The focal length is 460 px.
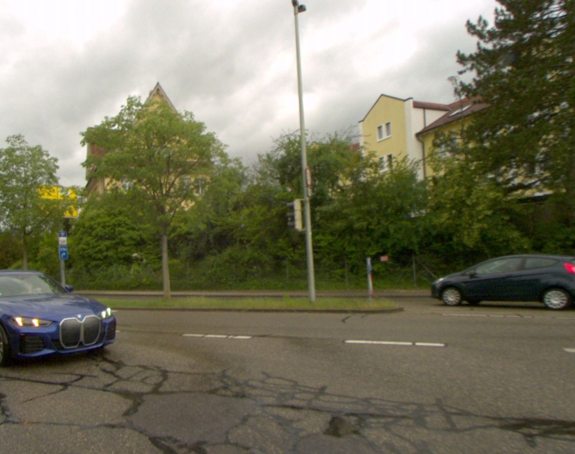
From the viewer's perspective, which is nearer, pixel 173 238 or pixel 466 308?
pixel 466 308

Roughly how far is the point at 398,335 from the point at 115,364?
4.88 metres

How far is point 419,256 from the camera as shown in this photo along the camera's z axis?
74.0 ft

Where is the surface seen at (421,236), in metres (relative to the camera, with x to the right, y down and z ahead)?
(6.25, 0.55, 24.33)

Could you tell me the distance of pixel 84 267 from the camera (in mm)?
30361

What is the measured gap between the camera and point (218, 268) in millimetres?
25104

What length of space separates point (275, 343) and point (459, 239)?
51.2ft

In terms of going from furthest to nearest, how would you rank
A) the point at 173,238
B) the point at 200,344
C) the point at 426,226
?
the point at 173,238
the point at 426,226
the point at 200,344

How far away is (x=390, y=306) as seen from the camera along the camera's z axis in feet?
39.1

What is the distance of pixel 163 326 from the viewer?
35.8 feet

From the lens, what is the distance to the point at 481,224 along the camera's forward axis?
21900 millimetres

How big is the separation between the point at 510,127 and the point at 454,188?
455cm

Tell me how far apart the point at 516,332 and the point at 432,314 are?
2.64 meters

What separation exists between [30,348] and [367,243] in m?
19.1

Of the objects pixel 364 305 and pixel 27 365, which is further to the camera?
pixel 364 305

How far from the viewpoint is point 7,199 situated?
52.3 ft

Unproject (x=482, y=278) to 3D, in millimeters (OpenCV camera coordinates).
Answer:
(5148, 1474, 13801)

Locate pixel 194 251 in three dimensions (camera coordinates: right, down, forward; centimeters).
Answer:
(-606, 150, 2823)

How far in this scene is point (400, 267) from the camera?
23148 mm

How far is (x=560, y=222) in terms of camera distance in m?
24.8

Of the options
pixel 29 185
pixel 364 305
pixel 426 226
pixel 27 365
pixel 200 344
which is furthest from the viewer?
pixel 426 226

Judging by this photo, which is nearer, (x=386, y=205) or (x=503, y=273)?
(x=503, y=273)

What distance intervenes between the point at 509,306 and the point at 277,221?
14.2 meters
